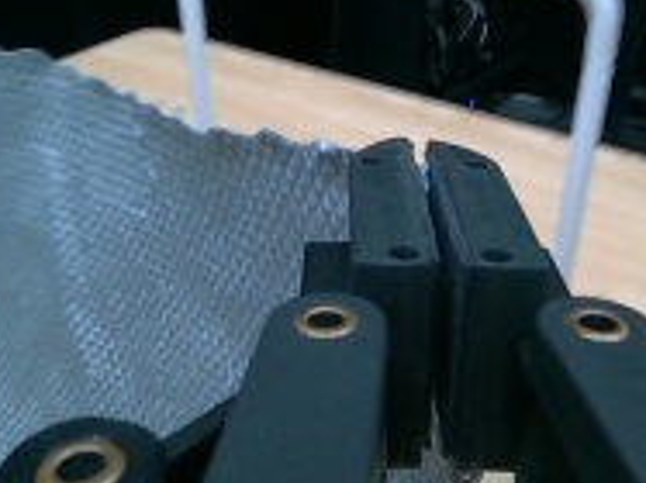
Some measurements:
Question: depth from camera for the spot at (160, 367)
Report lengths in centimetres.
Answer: Depth: 18.1 cm.

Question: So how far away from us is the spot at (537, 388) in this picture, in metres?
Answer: 0.071 m.

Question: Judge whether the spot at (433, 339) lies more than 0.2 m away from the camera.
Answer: no

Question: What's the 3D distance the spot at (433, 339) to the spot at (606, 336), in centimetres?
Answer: Straight line: 2.0 cm.

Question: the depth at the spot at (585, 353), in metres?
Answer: It's about 0.066 m away.

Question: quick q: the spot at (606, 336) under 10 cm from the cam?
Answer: yes

